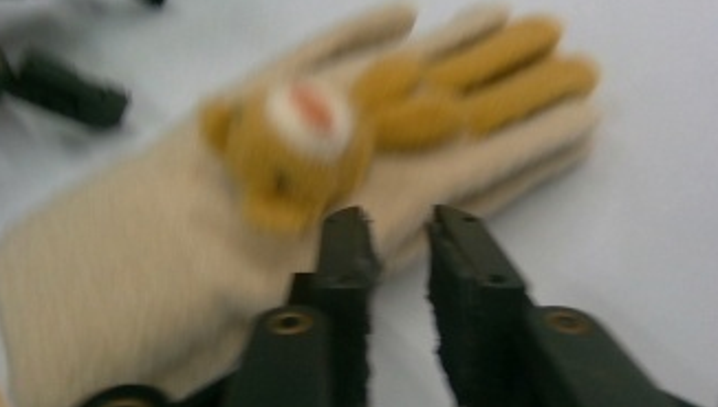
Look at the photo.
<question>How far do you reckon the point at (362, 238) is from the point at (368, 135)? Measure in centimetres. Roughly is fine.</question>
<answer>Looks like 5 cm.</answer>
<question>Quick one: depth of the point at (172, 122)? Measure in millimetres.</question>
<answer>Somewhere near 218 mm.</answer>
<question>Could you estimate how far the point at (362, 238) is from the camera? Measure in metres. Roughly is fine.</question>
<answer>That's 0.09 m.</answer>
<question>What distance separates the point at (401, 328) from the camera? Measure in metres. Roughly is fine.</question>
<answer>Around 0.15 m.</answer>
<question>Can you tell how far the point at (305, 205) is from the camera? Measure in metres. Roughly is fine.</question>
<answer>0.12 m from the camera.</answer>
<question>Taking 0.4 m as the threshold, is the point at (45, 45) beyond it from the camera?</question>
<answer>No.</answer>
